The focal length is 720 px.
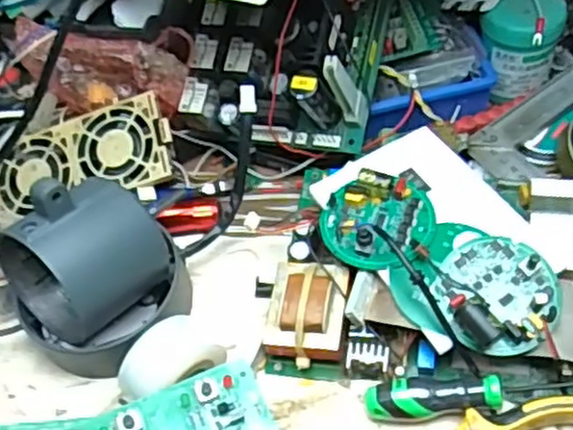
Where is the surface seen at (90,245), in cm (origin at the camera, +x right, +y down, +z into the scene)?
(-11.5, 1.8, 42.8)

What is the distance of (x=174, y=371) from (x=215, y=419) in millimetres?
47

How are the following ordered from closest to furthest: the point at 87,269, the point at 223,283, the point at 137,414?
the point at 137,414 → the point at 87,269 → the point at 223,283

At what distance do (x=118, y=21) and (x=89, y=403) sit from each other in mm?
258

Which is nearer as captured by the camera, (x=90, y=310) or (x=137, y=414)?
(x=137, y=414)

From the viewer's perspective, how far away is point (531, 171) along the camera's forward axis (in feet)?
1.653

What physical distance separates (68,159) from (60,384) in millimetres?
157

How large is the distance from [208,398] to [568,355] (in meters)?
0.204

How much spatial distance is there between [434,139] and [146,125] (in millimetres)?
200

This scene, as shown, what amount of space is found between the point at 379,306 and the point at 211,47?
0.218 m

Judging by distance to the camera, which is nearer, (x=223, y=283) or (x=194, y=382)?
(x=194, y=382)

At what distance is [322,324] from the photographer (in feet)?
1.414

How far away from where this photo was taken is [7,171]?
0.531 meters

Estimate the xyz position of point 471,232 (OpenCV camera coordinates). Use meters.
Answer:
(0.115, 0.011, 0.442)

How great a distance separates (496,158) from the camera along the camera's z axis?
51.5 centimetres

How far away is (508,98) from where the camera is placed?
56.3 centimetres

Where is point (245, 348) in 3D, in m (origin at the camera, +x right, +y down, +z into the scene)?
(-0.025, 0.082, 0.439)

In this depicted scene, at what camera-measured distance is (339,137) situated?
503mm

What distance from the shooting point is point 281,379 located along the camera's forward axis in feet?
1.487

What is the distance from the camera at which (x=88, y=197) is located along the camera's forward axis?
431 mm

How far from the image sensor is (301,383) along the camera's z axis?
0.448 metres

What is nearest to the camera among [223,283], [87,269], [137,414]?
[137,414]
